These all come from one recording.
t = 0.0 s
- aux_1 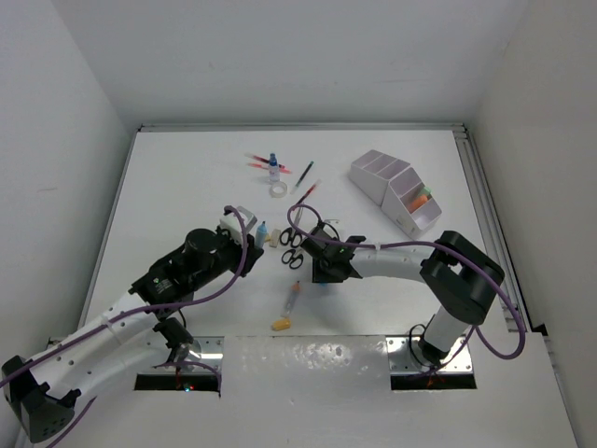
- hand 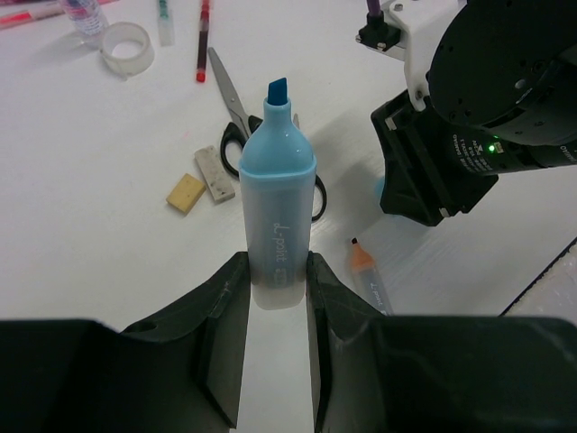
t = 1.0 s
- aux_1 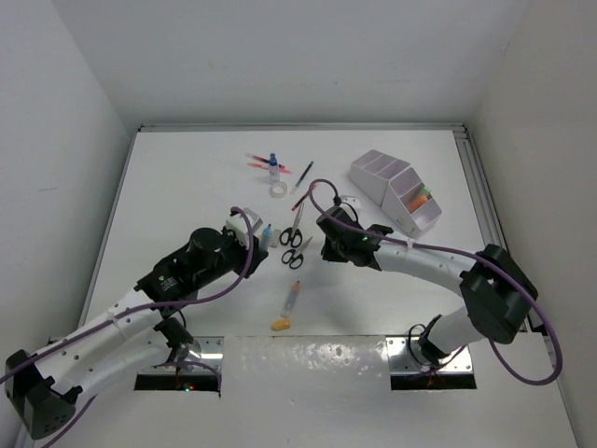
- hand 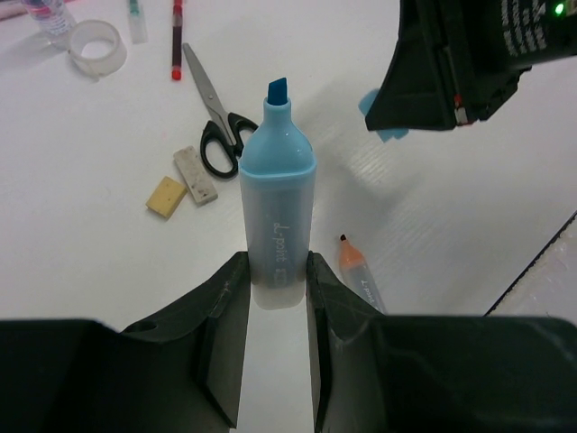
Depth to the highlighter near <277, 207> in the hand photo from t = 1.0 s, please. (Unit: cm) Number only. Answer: 11.0
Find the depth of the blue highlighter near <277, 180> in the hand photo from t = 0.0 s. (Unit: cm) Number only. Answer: 10.2
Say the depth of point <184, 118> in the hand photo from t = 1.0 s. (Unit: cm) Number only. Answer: 34.2
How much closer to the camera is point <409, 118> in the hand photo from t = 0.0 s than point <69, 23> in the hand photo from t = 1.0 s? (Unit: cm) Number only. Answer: 10.3
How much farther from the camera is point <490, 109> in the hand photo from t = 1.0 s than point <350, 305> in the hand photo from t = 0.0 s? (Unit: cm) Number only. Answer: 11.6
